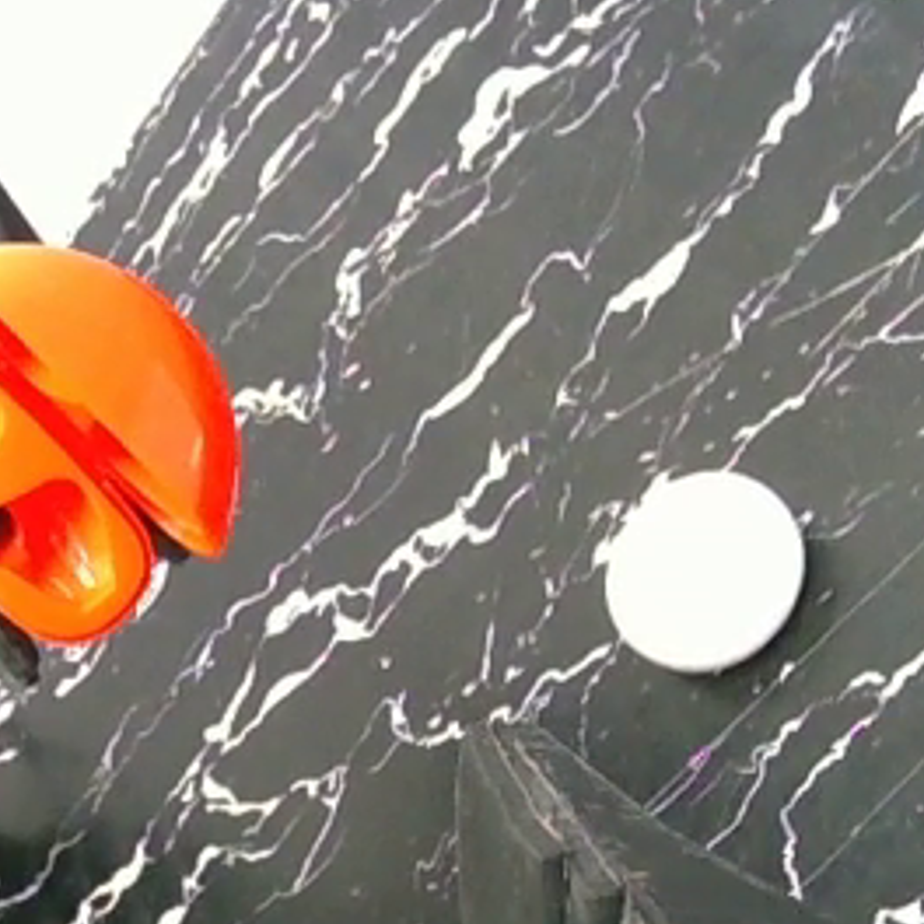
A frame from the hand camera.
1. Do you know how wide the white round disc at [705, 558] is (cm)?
4.9
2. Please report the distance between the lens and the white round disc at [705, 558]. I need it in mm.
331
